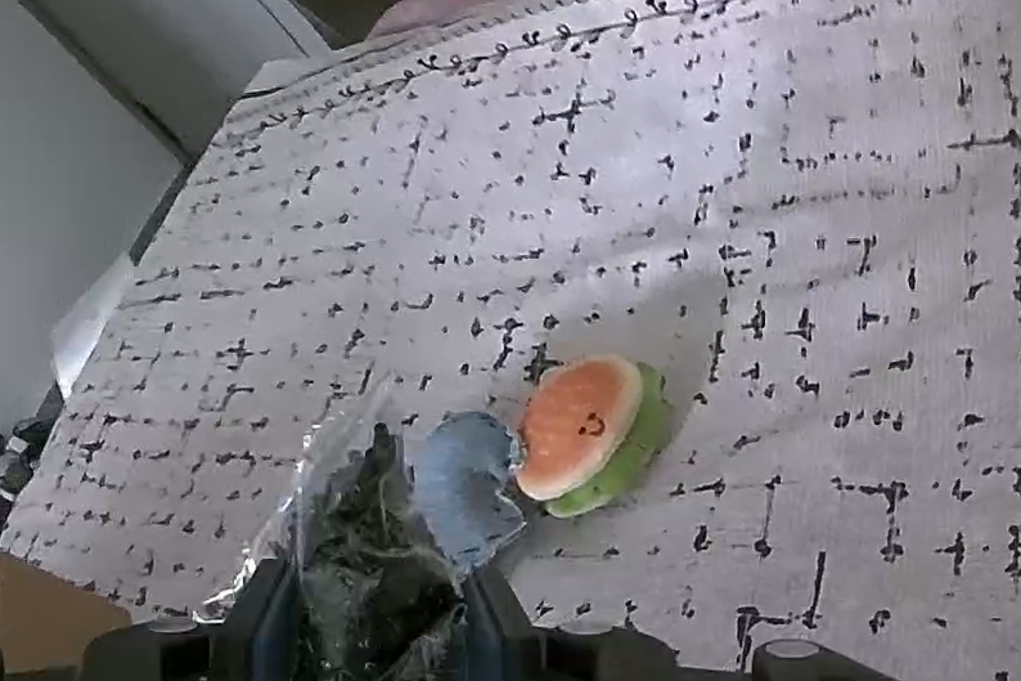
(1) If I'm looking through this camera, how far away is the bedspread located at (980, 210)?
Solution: 28.5 centimetres
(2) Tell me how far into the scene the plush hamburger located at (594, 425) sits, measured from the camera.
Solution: 31.5 centimetres
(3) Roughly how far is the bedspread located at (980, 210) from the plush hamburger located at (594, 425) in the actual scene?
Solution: 15.9 centimetres
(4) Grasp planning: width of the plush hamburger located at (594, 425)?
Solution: 4.8 centimetres
